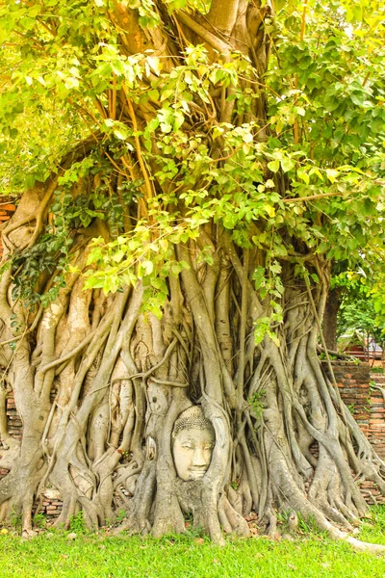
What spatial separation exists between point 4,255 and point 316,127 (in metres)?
3.38

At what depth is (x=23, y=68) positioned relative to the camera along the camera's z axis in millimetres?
4227

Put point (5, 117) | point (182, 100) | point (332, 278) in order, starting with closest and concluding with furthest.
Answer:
point (182, 100) → point (5, 117) → point (332, 278)

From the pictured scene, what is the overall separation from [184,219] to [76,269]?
84 centimetres

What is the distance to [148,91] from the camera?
14.5 ft

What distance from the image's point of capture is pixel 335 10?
4664 mm

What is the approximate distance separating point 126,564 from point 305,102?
3750 mm

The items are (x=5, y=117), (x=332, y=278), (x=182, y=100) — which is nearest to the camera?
(x=182, y=100)

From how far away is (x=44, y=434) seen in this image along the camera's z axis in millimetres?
5262

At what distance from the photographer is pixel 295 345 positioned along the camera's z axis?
18.5 ft

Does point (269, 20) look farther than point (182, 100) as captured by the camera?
Yes

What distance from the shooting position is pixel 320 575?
11.8 feet

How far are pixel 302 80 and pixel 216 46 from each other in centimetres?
94

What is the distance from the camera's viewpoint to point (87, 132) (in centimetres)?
638

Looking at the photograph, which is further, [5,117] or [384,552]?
[5,117]

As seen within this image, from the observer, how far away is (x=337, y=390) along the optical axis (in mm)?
5664

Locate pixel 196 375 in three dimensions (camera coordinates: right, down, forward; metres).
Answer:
(0.04, 0.81, 5.37)

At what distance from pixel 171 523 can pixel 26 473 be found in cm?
148

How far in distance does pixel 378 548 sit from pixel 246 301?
2365 mm

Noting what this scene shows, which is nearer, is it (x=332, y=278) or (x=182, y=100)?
(x=182, y=100)

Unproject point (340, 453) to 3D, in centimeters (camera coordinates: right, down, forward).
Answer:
(132, 146, 507)

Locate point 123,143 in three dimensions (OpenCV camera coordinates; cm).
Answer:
(-63, -134, 523)

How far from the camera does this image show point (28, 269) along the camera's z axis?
5594mm
